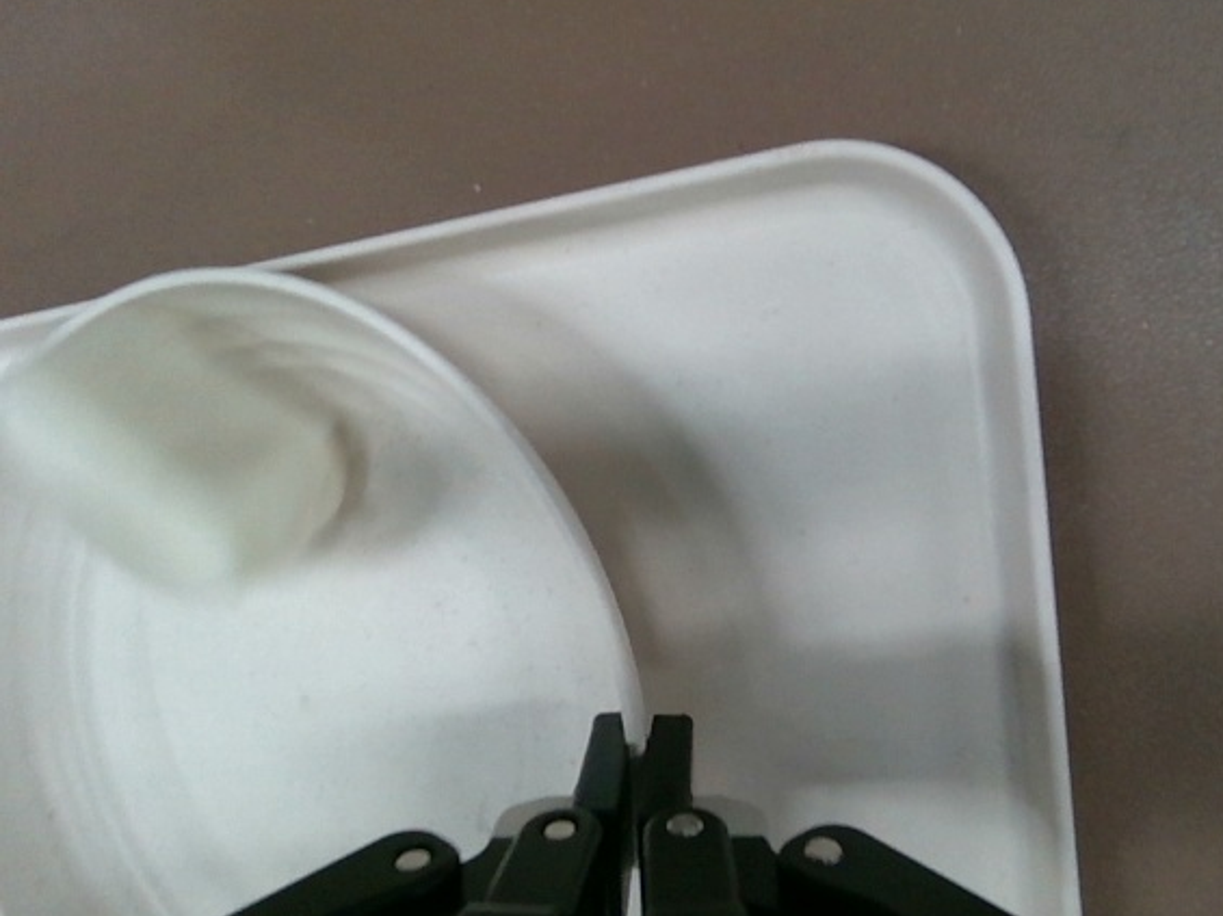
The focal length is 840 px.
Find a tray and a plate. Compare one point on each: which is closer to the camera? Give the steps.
Tray: at (763, 360), depth ≈ 16.4 cm
Plate: at (204, 746), depth ≈ 20.5 cm
Compare the depths: 16.4 < 20.5
Answer: tray
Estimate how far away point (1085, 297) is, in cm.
14.8
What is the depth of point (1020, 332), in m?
0.14
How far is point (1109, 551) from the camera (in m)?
0.15
